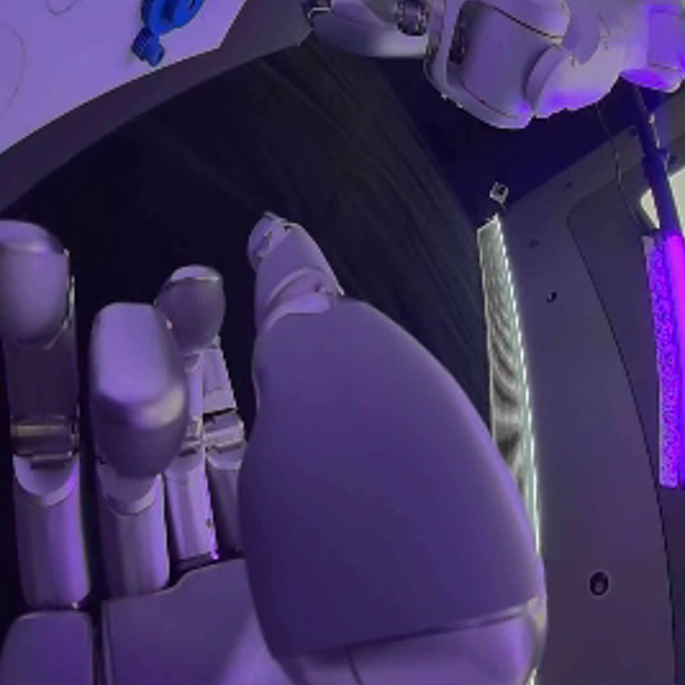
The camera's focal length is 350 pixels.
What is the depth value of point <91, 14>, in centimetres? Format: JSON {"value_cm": 13.3}
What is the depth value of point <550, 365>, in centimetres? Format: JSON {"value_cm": 154.0}
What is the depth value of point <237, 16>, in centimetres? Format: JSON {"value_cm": 32.1}
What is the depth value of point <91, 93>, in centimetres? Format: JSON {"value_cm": 18.9}
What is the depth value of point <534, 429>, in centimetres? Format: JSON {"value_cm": 142.7}
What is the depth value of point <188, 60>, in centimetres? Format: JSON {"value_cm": 30.5}
